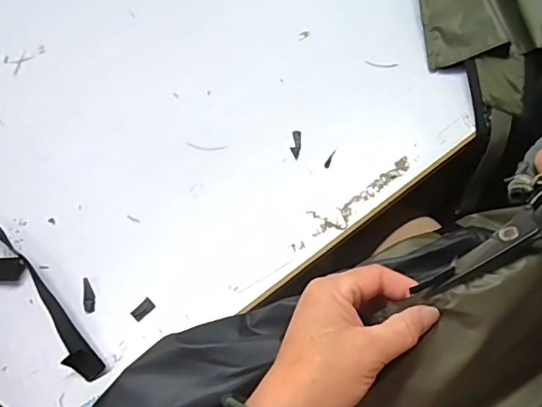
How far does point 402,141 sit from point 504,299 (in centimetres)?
20.2

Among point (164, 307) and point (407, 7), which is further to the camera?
point (407, 7)

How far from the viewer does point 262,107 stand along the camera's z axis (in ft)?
1.60

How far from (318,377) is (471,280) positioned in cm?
11.9

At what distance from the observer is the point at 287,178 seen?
1.487ft

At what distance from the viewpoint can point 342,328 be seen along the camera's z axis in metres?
0.28

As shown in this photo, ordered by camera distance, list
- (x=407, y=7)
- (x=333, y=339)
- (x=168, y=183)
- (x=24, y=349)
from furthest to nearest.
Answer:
(x=407, y=7) → (x=168, y=183) → (x=24, y=349) → (x=333, y=339)

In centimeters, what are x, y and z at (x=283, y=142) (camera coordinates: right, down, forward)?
(1.3, -5.9, 46.8)

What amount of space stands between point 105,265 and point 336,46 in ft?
1.03

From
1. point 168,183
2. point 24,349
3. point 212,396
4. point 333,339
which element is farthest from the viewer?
point 168,183

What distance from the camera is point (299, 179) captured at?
452 millimetres

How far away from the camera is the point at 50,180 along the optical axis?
0.48 metres

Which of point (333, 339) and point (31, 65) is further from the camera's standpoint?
point (31, 65)

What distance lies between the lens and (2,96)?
51.8 centimetres

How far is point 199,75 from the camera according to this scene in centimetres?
50.7

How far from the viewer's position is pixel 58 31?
548 millimetres

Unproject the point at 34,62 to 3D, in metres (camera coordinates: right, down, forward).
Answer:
(-0.246, -0.147, 0.531)

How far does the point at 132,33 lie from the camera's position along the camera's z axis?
535mm

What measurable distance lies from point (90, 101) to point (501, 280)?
0.42 m

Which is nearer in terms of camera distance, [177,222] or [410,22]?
[177,222]

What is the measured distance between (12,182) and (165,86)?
0.17 meters

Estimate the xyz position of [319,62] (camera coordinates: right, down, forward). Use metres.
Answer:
(0.051, -0.145, 0.502)

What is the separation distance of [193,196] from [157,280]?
3.34 inches
